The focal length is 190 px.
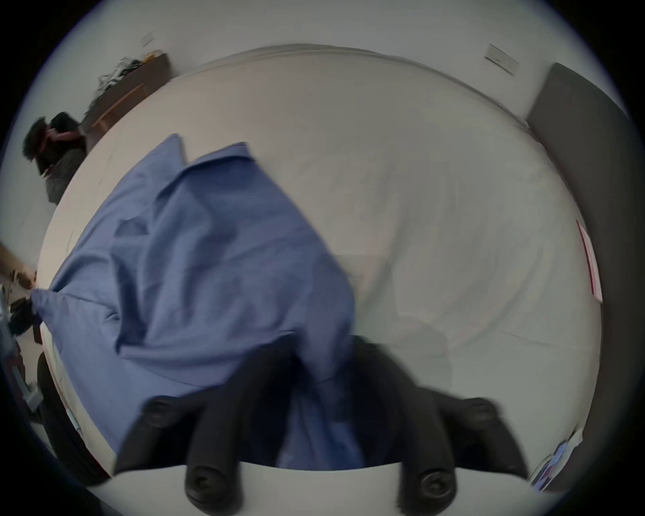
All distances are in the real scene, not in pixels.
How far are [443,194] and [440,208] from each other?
0.84 inches

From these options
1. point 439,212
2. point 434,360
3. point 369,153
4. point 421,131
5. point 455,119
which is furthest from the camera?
point 455,119

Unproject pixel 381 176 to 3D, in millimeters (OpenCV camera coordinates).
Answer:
(53, -75, 158)

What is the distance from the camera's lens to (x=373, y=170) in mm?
160

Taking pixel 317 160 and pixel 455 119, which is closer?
pixel 317 160

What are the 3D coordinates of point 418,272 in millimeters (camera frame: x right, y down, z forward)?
(68, 10, 124)

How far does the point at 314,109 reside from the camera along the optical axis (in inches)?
8.19

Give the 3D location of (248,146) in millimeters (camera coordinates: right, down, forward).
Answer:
(-81, -122, 175)

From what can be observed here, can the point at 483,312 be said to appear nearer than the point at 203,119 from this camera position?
Yes

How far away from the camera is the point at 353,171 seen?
0.159 meters

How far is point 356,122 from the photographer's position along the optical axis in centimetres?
19.5

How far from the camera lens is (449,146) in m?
0.189

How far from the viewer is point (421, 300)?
117 millimetres

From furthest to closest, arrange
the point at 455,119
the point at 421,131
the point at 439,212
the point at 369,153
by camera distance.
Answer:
the point at 455,119
the point at 421,131
the point at 369,153
the point at 439,212

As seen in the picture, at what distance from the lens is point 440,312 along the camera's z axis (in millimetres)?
113

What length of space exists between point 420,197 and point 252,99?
0.307 metres

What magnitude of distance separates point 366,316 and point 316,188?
0.106 m

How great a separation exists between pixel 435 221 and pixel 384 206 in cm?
4.7

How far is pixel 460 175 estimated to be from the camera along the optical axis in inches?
6.57

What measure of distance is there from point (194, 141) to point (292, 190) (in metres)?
0.185

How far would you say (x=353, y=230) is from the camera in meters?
0.135

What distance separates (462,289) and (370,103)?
11.16 inches

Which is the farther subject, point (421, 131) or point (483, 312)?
point (421, 131)
